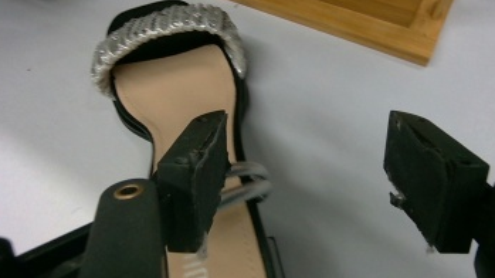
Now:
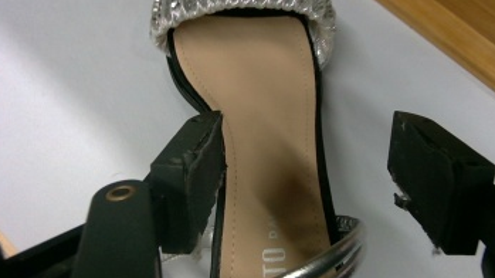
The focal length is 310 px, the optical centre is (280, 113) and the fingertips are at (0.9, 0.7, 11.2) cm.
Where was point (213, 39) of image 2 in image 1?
[148, 76]
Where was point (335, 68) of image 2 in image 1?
[257, 76]
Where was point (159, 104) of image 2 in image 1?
[112, 143]
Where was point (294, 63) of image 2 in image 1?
[216, 77]
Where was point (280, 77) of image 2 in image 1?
[205, 91]
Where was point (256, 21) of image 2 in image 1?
[181, 56]
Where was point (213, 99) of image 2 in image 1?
[152, 123]
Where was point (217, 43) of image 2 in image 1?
[151, 78]
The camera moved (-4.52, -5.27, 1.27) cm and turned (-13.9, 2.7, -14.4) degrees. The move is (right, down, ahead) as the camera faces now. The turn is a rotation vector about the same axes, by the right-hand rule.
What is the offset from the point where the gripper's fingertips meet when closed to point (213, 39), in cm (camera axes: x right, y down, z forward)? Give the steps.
Same point in image 1: (148, 76)
Lens distortion: small
Corrected for the turn = (148, 76) rotated by (13.9, -2.7, 14.4) degrees = (144, -43)
Shift in y = -43 - 39 = -82 px
Pixels from centre = -43 - 113 = -156 px
Depth = (focal length · move down - pixels from centre · move ahead) / shift = (310 · (-5.27) - (-156) · 1.27) / (-82) = (-1633.7 - (-198.12)) / (-82) = -1435.58 / (-82) = 17.5 cm
Right of the camera = (x - centre x) · depth / focal length = (213 - 280) · 17.5 / 310 = -3.8 cm
Down from the camera = (y - centre y) · depth / focal length = (39 - 113) · 17.5 / 310 = -4.2 cm
From the fingertips = (right, down, depth) - fingertips = (-3.8, -4.2, 17.5) - (0.9, 0.7, 11.2) = (-4.7, -4.9, 6.3) cm
Between the fingers? no
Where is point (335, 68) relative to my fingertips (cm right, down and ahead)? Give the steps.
Same point in image 1: (257, 76)
Lens distortion: small
Corrected for the turn = (257, 76) rotated by (13.9, -2.7, 14.4) degrees = (261, -11)
Shift in y = -11 - 68 = -79 px
Pixels from centre = -11 - 113 = -124 px
Depth = (focal length · move down - pixels from centre · move ahead) / shift = (310 · (-5.27) - (-124) · 1.27) / (-79) = (-1633.7 - (-157.48)) / (-79) = -1476.22 / (-79) = 18.7 cm
Right of the camera = (x - centre x) · depth / focal length = (335 - 280) · 18.7 / 310 = 3.3 cm
Down from the camera = (y - centre y) · depth / focal length = (68 - 113) · 18.7 / 310 = -2.7 cm
From the fingertips = (right, down, depth) - fingertips = (3.3, -2.7, 18.7) - (0.9, 0.7, 11.2) = (2.4, -3.4, 7.5) cm
Between the fingers? no
